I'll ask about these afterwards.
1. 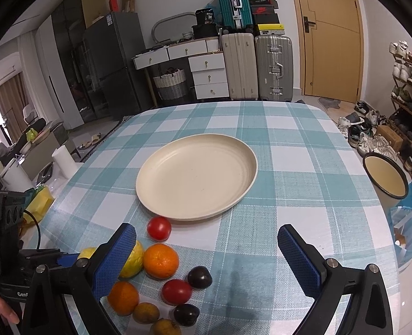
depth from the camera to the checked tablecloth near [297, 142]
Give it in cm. 33.6 cm
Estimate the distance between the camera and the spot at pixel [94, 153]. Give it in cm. 46.5 cm
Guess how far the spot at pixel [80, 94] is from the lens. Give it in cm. 208.1 cm
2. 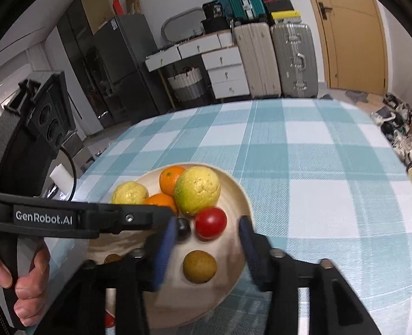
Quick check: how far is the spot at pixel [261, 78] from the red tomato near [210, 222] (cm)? 162.5 cm
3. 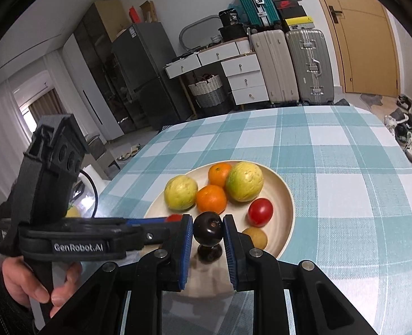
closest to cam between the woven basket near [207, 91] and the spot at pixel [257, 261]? The spot at pixel [257, 261]
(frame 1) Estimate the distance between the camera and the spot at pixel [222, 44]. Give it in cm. 136.6 cm
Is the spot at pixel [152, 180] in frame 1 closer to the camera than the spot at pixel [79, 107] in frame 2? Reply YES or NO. YES
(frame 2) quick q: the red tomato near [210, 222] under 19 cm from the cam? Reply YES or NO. YES
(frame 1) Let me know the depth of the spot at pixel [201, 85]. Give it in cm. 172.1 cm
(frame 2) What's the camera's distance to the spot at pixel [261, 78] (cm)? 140.6 cm
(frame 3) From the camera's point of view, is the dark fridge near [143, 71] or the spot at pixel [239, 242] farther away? The dark fridge near [143, 71]
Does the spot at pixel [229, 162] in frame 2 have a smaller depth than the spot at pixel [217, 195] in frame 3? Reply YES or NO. NO
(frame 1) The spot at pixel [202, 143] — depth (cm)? 35.8 cm
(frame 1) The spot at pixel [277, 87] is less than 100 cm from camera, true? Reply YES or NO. NO
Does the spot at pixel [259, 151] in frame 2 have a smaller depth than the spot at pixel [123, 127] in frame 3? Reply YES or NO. YES
